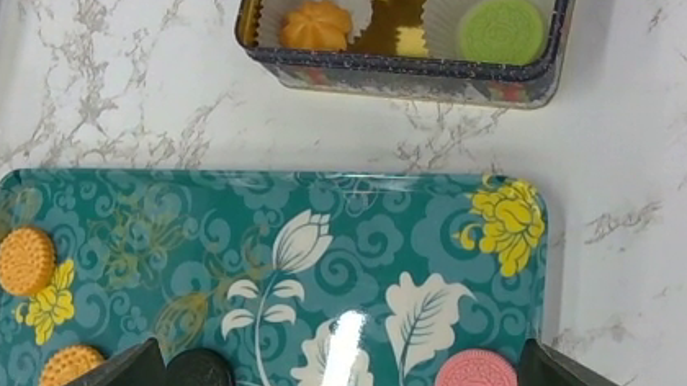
Q1. Sorting the orange cookie at pixel (23,265) and the green cookie at pixel (502,28) by pixel row counted from the top, largest first, which ends up first in the list: the green cookie at pixel (502,28) or the orange cookie at pixel (23,265)?
A1. the orange cookie

Q2. If the image is split into two equal columns numbered 0 and 1 from the left, which holds the orange cookie at pixel (23,265), column 1 or column 0?
A2. column 0

Q3. Compared with the spot now at the image centre, does the orange cookie at pixel (23,265) slip out of the picture earlier or later when the camera turns left?
A3. later

Q4. Pulling the green cookie at pixel (502,28) toward the side edge of the photo it's farthest from: right or left?
A4. left

Q5. Would you agree or disagree that, from the camera's view, the green cookie at pixel (502,28) is not on the gripper's left?
A5. agree

